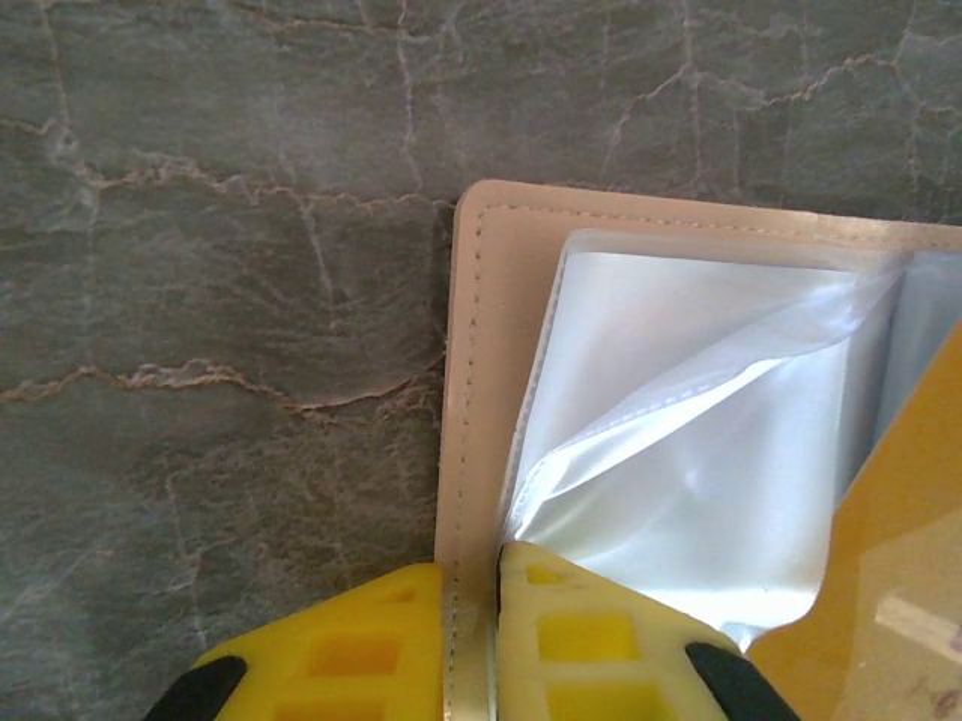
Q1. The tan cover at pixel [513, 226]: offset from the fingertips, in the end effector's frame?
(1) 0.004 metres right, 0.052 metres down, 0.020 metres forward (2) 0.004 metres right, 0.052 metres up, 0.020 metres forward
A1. (2) 0.004 metres right, 0.052 metres up, 0.020 metres forward

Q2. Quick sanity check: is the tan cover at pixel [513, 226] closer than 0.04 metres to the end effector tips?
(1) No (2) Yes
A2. (1) No

